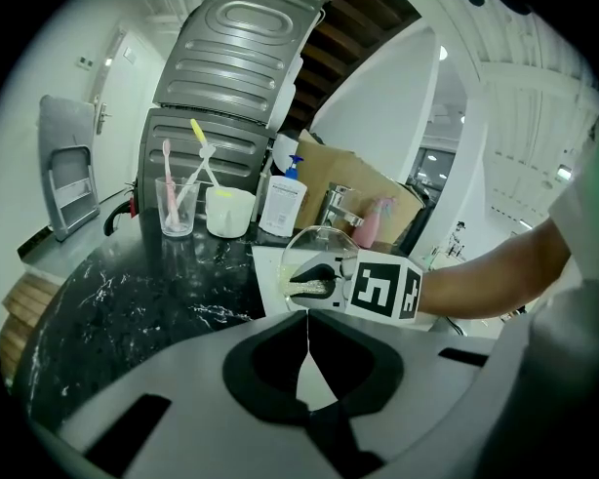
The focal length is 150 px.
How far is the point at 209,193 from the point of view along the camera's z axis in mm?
253

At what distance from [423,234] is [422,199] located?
37.4cm

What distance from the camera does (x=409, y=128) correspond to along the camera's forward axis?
70.6cm

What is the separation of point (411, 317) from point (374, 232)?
43.2cm

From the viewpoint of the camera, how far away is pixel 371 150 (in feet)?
3.297

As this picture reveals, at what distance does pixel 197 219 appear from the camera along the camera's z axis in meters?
0.312

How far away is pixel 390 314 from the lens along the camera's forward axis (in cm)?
11.7

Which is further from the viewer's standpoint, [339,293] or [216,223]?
[216,223]

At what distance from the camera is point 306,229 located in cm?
39.1

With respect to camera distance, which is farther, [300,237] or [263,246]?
[300,237]

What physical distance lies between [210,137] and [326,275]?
625mm

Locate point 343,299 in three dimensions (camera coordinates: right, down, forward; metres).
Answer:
(0.063, 0.085, 0.197)

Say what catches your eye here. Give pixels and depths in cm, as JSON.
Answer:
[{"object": "lid", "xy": [316, 245], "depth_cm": 42.5}]

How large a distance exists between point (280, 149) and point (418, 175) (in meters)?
5.429

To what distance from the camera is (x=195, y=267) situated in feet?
0.627

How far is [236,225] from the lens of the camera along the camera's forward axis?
28.4 centimetres

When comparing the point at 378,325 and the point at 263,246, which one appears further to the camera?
the point at 263,246

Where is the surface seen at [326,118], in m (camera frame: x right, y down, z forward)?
(0.352, -1.638, 1.640)
